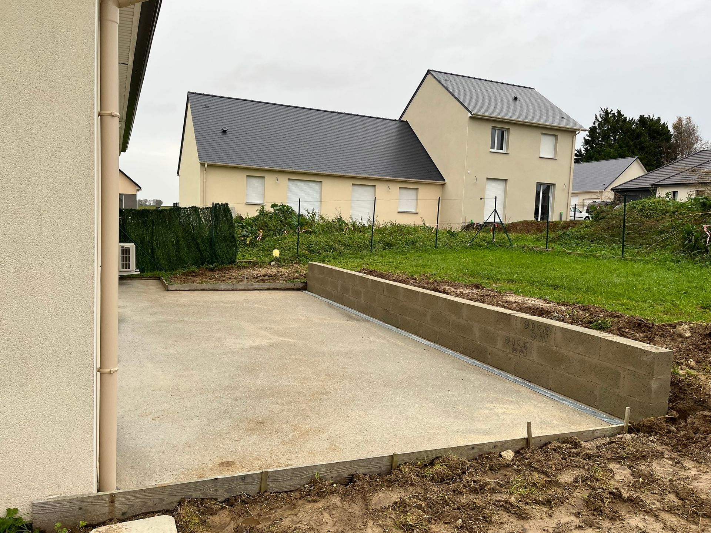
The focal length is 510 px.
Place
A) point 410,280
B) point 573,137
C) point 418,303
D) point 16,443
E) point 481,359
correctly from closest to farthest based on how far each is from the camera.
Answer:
point 16,443 → point 481,359 → point 418,303 → point 410,280 → point 573,137

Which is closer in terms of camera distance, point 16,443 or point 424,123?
point 16,443

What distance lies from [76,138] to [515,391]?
4.10 meters

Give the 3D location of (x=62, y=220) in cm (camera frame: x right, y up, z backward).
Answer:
(-133, 21, -233)

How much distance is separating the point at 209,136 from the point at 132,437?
19852 mm

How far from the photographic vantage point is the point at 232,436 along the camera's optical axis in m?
3.53

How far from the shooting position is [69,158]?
2326 millimetres

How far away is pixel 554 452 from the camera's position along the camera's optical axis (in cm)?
336

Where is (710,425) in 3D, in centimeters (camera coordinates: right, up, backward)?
(250, -112, -361)

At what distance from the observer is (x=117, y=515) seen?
8.31 feet

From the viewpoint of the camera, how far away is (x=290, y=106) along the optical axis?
25500mm

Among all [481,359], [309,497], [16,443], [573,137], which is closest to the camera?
[16,443]

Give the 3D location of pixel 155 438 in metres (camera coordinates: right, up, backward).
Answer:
(-1.35, -1.16, -3.47)

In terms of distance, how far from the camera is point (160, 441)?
342 cm

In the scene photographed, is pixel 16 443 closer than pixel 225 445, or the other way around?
pixel 16 443

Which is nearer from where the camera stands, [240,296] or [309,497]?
[309,497]

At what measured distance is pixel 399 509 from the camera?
267 cm

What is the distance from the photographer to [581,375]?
4484 millimetres

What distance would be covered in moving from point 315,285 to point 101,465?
8171mm

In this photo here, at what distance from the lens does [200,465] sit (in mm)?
3088

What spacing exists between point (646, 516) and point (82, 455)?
2851mm

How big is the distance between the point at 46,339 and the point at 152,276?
10987mm

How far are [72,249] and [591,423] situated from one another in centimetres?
378
